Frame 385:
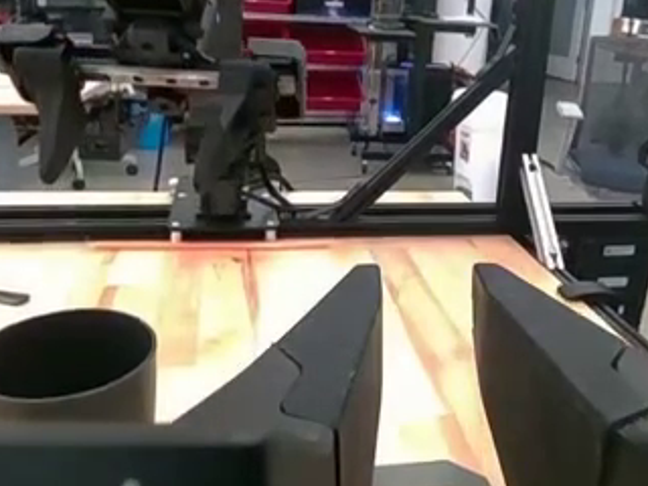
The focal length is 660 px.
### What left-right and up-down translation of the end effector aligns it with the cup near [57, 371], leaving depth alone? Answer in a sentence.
Shift 163 millimeters left and 137 millimeters down.

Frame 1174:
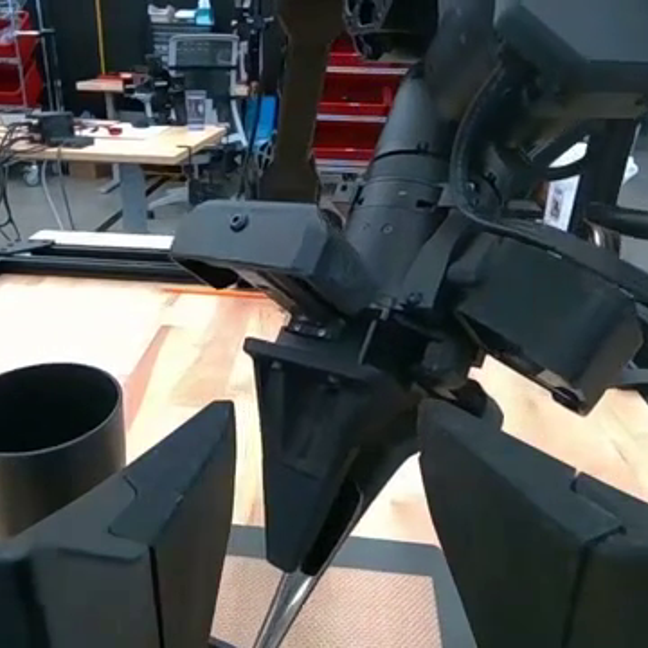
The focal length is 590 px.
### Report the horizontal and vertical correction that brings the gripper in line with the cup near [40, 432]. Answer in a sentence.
Move the gripper 137 millimeters left and 102 millimeters down.

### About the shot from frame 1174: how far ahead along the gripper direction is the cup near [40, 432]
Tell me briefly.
Estimated 176 millimeters.

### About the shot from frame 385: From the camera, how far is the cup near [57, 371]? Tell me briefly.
316 millimeters or so.

